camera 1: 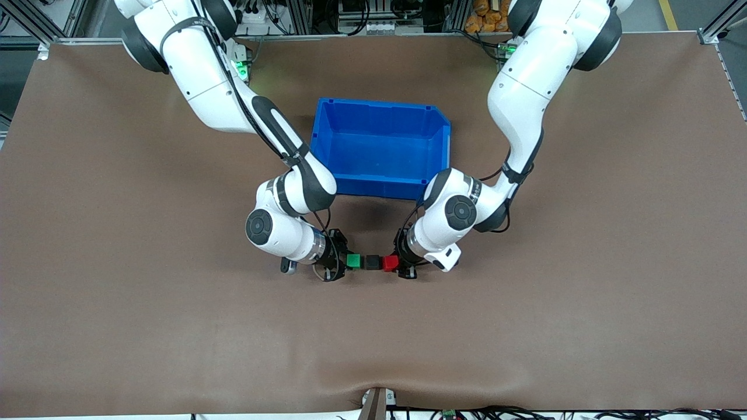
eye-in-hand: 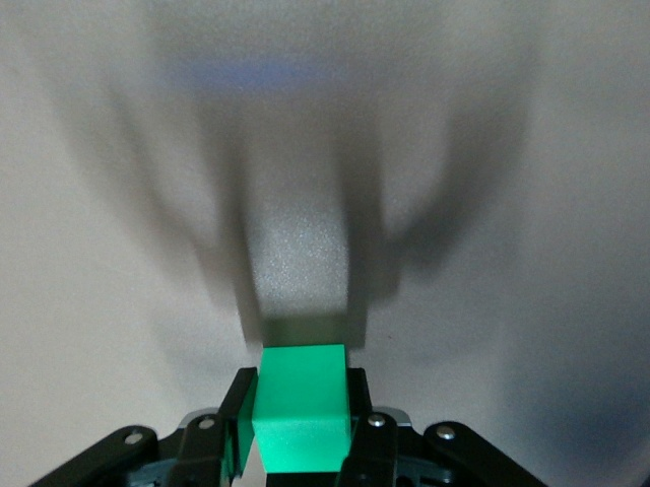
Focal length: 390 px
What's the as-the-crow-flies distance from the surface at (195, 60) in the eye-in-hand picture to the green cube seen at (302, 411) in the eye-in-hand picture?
About 122 millimetres.
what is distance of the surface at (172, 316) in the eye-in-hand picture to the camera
About 166 millimetres.
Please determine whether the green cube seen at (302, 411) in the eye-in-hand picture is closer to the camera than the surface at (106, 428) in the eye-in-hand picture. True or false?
True.
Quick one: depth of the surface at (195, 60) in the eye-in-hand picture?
About 115 millimetres.
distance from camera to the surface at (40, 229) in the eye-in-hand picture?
About 143 millimetres.
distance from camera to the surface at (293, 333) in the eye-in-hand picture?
About 172 millimetres.
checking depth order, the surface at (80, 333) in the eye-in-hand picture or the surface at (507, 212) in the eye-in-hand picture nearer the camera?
The surface at (507, 212) in the eye-in-hand picture.
